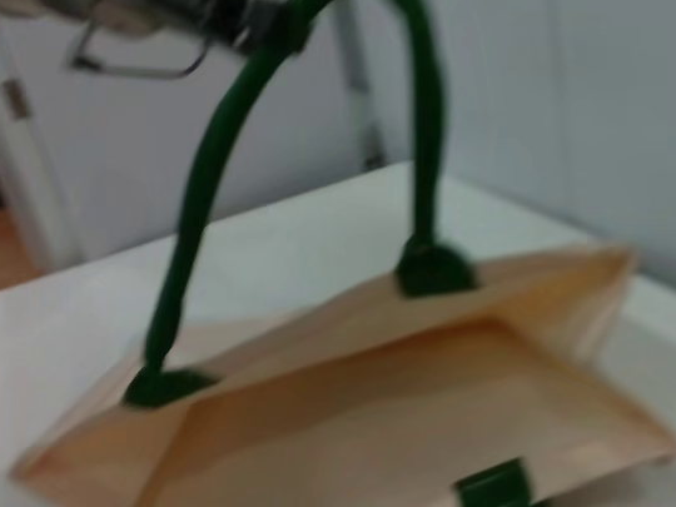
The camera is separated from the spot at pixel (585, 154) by 662 millimetres.
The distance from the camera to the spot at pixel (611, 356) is 515 millimetres.
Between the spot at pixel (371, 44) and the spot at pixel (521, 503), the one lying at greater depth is the spot at pixel (371, 44).
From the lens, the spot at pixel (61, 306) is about 762 millimetres away.
